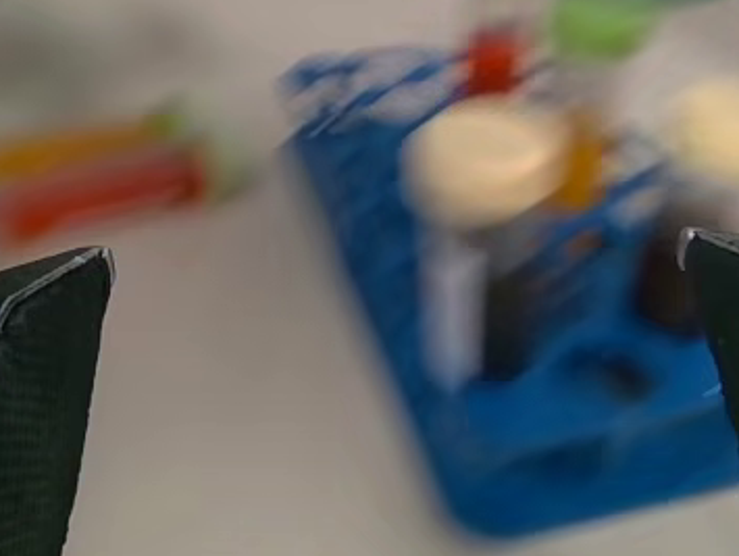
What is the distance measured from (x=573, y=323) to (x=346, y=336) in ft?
0.290

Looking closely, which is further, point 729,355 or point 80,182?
point 80,182

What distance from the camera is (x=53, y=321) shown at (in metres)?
0.080

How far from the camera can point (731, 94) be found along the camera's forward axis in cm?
22.6

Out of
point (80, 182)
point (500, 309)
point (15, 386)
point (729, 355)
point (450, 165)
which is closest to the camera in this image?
point (15, 386)

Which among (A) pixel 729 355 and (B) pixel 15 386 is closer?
(B) pixel 15 386

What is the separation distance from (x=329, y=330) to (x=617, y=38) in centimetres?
14.4

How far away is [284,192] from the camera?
38.5 centimetres

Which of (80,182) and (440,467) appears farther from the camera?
(80,182)

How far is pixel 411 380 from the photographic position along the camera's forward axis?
0.284 metres

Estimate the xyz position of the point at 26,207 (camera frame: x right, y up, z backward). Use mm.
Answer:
(-145, 30, -340)

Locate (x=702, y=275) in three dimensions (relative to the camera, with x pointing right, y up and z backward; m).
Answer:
(0.039, 0.000, -0.097)

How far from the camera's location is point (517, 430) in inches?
8.96

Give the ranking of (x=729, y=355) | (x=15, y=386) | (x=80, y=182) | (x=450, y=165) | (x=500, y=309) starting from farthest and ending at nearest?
(x=80, y=182) > (x=500, y=309) > (x=450, y=165) > (x=729, y=355) > (x=15, y=386)

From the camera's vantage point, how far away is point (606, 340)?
0.839 ft

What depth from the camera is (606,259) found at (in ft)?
0.942

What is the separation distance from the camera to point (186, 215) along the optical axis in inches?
14.50

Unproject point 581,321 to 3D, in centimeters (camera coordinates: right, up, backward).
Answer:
(6.6, -1.3, -26.2)

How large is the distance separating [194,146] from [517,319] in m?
0.198

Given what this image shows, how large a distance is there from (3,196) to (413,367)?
0.627 feet

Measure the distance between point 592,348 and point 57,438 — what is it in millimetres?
198

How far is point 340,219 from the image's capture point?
339mm

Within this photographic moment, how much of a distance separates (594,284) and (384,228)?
0.075m
